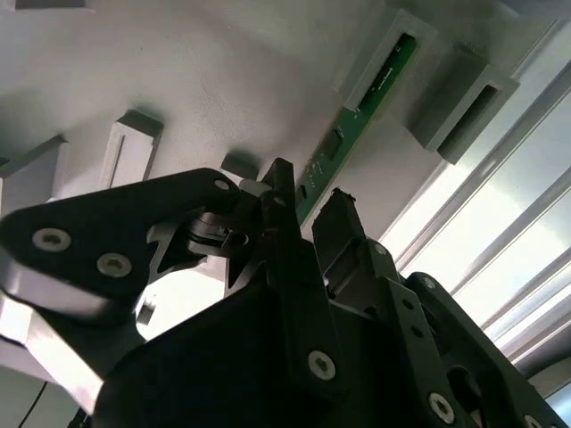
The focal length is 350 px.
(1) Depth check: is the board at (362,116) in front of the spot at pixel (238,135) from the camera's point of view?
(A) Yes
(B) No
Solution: (A)
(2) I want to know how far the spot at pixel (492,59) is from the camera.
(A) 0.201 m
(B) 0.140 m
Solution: (B)
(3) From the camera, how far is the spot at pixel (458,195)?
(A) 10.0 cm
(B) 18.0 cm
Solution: (B)
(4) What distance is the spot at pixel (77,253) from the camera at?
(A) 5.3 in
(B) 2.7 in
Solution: (B)
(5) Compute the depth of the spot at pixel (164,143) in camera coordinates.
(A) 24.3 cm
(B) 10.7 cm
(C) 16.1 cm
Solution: (C)
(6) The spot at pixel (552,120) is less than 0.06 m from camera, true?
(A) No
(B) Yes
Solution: (A)
